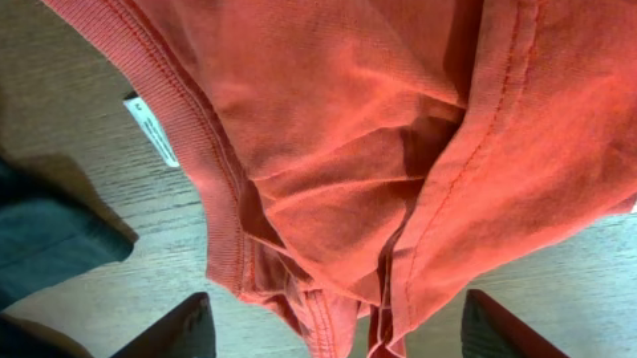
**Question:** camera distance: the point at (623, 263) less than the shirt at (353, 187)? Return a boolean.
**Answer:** False

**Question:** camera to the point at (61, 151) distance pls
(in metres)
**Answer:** Roughly 0.192 m.

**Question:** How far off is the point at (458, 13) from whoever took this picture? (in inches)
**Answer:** Its depth is about 4.6 in.

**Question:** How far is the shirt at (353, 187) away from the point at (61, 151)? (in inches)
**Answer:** About 5.2 in, straight-line.

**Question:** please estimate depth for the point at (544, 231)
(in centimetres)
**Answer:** 14.8 cm, roughly.

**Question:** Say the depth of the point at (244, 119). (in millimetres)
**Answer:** Somewhere near 135 mm.

